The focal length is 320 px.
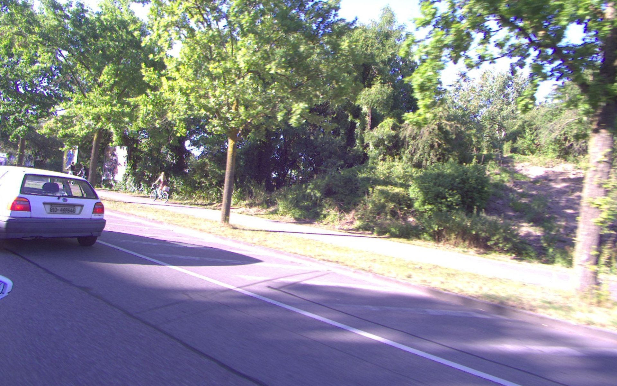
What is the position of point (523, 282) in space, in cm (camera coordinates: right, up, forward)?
(526, -192, 781)

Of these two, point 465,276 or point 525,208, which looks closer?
point 465,276

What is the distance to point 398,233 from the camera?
539 inches

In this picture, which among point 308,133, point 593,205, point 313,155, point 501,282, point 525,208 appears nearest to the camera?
point 593,205

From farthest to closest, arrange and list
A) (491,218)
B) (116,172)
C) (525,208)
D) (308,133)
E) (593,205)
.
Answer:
1. (116,172)
2. (308,133)
3. (525,208)
4. (491,218)
5. (593,205)

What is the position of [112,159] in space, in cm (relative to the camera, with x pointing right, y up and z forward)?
(-1744, 356, 2800)

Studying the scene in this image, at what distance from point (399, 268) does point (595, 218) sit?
4.04 metres

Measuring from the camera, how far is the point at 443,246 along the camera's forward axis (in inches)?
495

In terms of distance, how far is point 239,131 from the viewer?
10913 mm

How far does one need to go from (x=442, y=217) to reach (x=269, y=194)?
38.2ft

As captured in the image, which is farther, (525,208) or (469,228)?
(525,208)

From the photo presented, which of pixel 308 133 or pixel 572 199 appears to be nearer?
pixel 572 199

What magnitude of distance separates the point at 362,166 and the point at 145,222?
42.7ft

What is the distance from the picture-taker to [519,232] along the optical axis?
12.1 m

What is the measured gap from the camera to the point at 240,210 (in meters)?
18.2

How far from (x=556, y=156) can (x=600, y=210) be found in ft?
55.5

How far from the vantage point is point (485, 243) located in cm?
1277

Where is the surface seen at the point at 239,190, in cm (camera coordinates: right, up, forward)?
(-429, 64, 1926)

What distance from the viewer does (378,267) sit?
25.3 ft

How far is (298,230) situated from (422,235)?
518 centimetres

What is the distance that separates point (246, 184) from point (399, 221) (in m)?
10.3

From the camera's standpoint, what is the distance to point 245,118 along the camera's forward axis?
910 cm

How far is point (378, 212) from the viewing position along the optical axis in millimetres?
15162
